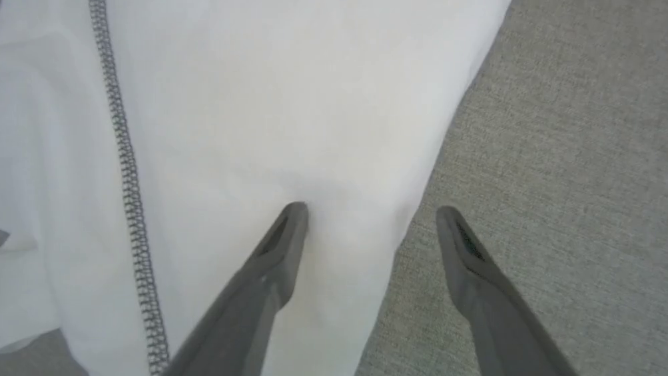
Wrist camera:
> The spot at pixel (132,77) farther than the spot at pixel (638,195) by?
About 2.4 cm
